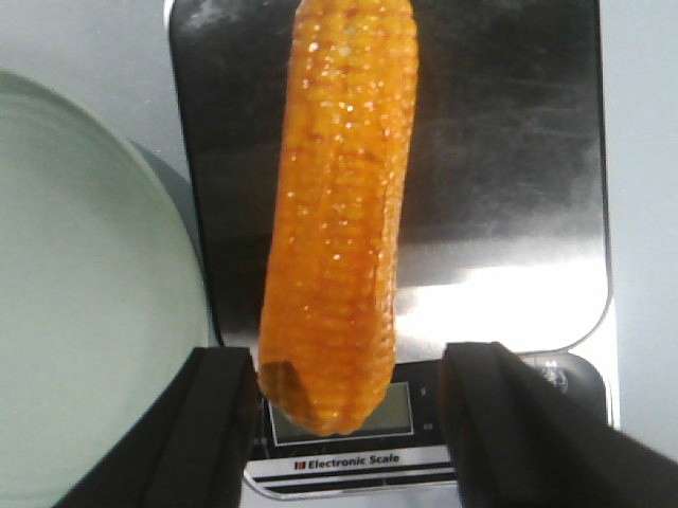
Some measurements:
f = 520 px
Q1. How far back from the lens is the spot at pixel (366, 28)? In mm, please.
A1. 134

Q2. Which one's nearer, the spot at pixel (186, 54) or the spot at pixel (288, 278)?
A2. spot at pixel (288, 278)

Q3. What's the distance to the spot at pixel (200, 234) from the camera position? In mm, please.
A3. 179

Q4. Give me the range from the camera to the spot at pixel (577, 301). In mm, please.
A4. 176

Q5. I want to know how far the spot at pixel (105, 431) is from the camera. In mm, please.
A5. 225

